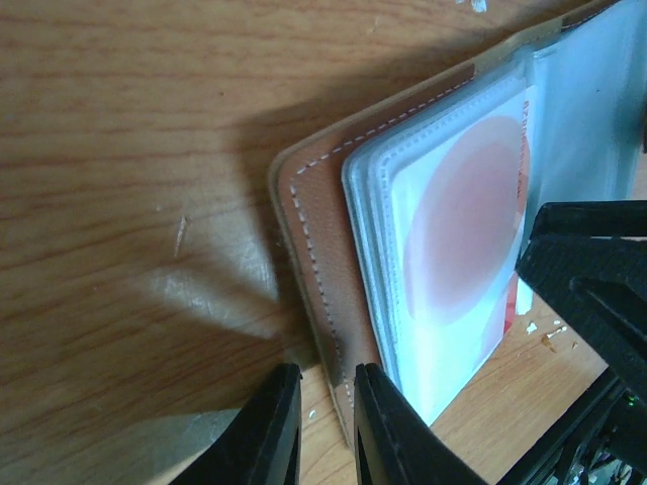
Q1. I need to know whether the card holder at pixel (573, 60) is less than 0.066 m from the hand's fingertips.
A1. No.

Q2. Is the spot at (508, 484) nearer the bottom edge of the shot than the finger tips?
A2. Yes.

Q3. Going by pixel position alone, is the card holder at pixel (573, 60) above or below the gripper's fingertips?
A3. Above.

